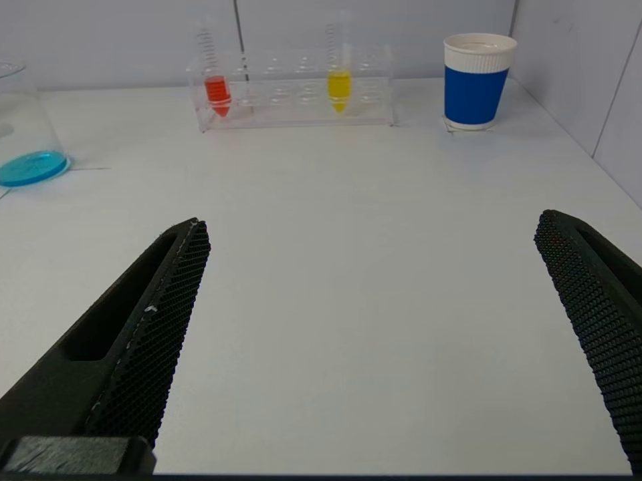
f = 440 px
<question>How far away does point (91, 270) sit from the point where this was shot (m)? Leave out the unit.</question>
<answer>0.339</answer>
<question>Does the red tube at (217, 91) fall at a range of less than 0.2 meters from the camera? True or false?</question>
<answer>false</answer>
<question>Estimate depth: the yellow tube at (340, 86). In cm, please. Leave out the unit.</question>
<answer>50.9</answer>
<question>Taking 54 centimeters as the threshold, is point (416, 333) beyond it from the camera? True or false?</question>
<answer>false</answer>
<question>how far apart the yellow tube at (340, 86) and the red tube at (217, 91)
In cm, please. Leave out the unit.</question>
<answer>14.5</answer>
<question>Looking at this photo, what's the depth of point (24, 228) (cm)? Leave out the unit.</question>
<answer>39.1</answer>
